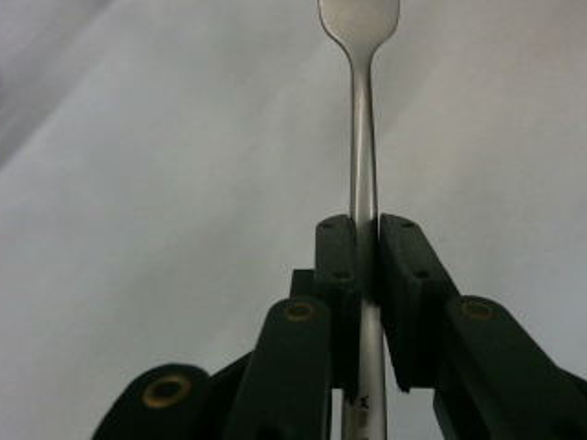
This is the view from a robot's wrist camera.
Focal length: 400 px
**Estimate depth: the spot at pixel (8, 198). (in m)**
about 0.157 m

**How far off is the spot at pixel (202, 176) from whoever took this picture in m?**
about 0.158 m

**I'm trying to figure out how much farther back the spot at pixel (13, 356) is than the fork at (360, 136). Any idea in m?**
about 0.058 m

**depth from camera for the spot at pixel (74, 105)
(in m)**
about 0.161 m

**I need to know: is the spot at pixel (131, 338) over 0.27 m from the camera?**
no

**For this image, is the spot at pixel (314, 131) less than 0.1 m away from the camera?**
no

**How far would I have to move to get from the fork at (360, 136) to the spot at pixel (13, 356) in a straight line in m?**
about 0.146 m

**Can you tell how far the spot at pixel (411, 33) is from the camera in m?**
about 0.163 m

